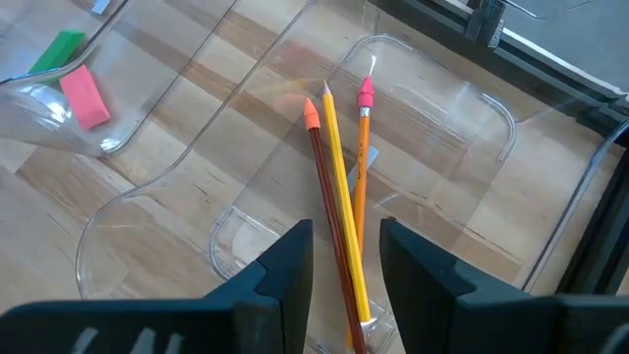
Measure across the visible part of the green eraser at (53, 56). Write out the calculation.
Physical size ≈ 4.2 cm
Edges: (42, 71), (76, 30)
Apparent size = √((76 − 42)² + (71 − 30)²) = 53 px
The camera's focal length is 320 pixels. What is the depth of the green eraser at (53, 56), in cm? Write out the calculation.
Depth = focal length × physical size / apparent size = 320 × 4.2 / 53 = 25.4 cm
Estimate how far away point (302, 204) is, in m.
0.239
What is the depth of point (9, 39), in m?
0.268
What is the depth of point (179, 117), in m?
0.253
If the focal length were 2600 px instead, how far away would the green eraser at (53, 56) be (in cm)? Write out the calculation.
Depth = focal length × physical size / apparent size = 2600 × 4.2 / 53 = 206.0 cm
